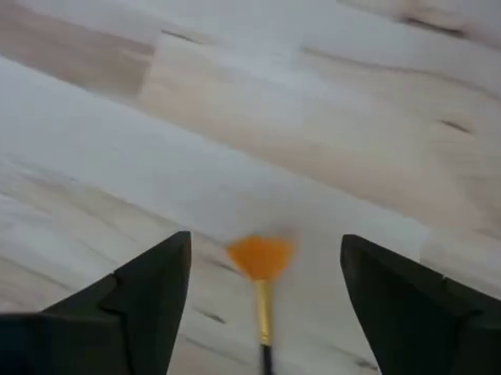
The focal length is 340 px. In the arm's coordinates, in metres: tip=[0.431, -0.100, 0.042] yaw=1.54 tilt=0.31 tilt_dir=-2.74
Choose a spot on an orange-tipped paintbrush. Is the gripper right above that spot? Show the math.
Orange-tipped paintbrush: at (261, 273)
Spot straight below the gripper: (274, 220)
Offset right in the image ≈ -0.006 m
Offset up in the image ≈ -0.026 m
Image right, in the arm's axes = (cos(yaw), sin(yaw)) = (cos(1.54), sin(1.54)) = (0.031, 1.000)
Image up, in the arm's axes = (-sin(yaw), cos(yaw)) = (-1.000, 0.031)
Move = offset right × image right + offset up × image up = -0.006 × (0.031, 1.000) + (-0.026) × (-1.000, 0.031) = (0.026, -0.007) m
Target = tip + move = (0.431, -0.100) + (0.026, -0.007) = (0.457, -0.107) m
Distance to move = √(0.026² + (-0.007)²) = 0.027 m
Lined up (within 0.02 m)? 0.027 ≥ 0.02, so no
